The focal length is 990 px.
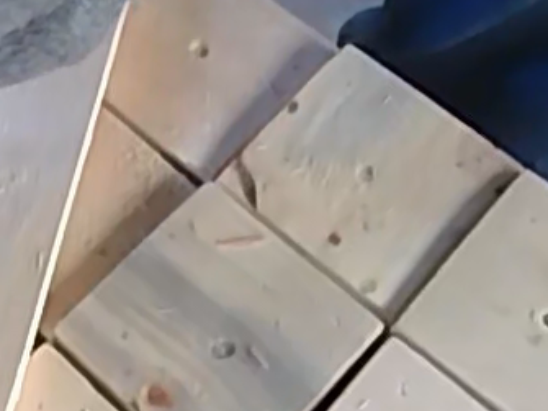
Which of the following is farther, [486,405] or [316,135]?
[316,135]

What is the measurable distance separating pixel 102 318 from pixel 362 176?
0.402ft

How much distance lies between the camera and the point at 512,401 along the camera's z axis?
384 millimetres

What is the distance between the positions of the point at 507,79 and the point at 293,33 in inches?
4.63

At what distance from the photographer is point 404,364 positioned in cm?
38.6

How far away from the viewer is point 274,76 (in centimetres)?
44.0

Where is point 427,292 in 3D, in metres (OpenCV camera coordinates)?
(0.057, 0.033, 0.401)

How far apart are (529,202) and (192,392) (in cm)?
15.5

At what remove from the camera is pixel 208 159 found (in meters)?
0.419

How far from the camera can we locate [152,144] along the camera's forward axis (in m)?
0.420

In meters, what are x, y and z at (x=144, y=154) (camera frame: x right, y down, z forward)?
(-0.054, -0.021, 0.417)

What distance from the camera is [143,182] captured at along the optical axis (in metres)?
0.413

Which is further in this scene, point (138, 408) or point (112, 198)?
point (112, 198)

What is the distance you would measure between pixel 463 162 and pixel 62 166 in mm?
164

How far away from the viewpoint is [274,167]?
41.7cm

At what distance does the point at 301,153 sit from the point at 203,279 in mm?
71

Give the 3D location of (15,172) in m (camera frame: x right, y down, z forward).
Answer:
(-0.101, -0.013, 0.383)

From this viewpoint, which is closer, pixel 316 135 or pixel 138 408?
pixel 138 408

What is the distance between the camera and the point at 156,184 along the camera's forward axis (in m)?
0.412

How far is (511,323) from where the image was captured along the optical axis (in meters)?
0.399

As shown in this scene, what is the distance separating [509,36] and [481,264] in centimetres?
14.4
